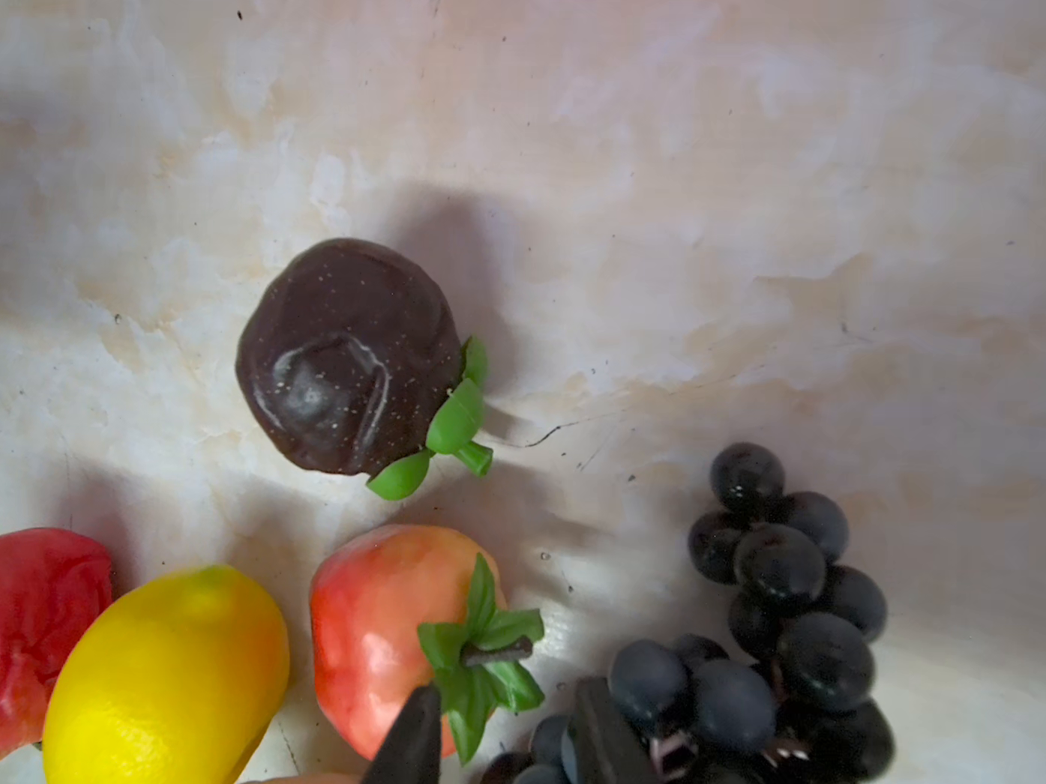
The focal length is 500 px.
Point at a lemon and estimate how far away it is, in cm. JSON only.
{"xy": [167, 695], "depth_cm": 14.1}
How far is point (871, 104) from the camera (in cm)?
13.4
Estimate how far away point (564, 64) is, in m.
0.155
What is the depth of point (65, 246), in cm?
21.7
